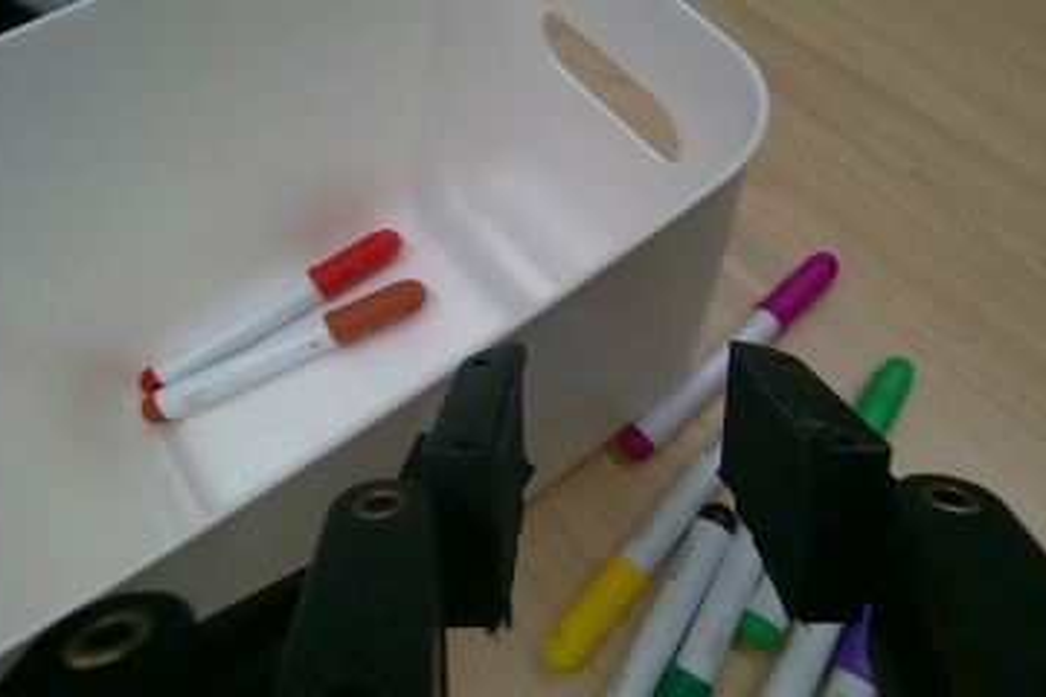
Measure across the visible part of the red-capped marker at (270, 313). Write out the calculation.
Actual size ≈ 13.3 cm
Endpoints: (143, 388), (398, 238)
Apparent size = √((398 − 143)² + (388 − 238)²) = 296 px
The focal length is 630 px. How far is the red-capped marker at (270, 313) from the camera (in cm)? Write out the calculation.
Depth = focal length × actual size / apparent size = 630 × 13.3 / 296 = 28.3 cm
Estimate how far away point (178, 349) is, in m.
0.29
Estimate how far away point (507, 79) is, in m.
0.28
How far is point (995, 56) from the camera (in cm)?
36.3
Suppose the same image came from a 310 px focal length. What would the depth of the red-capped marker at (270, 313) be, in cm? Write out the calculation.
Depth = focal length × actual size / apparent size = 310 × 13.3 / 296 = 13.9 cm
